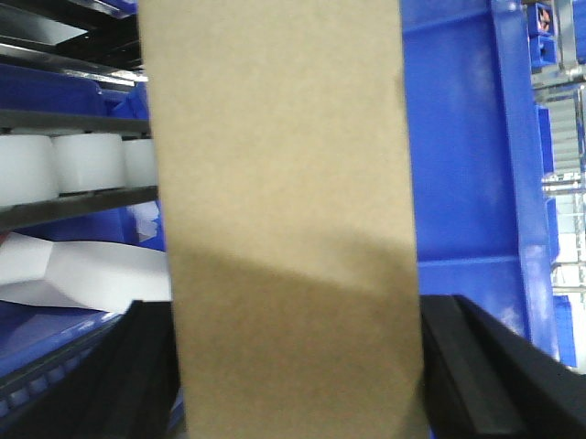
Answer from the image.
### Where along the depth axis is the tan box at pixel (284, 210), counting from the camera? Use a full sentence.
From where the picture was taken, the tan box at pixel (284, 210) is about 8.7 cm away.

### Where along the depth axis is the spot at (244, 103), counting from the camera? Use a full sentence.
From where the picture was taken, the spot at (244, 103) is about 8.6 cm away.

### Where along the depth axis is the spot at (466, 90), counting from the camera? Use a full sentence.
From where the picture was taken, the spot at (466, 90) is about 26.5 cm away.

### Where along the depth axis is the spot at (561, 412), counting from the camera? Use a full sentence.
From where the picture was taken, the spot at (561, 412) is about 6.1 cm away.

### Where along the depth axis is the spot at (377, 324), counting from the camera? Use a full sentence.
From where the picture was taken, the spot at (377, 324) is about 8.7 cm away.

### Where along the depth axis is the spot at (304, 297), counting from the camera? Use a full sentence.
From where the picture was taken, the spot at (304, 297) is about 8.7 cm away.

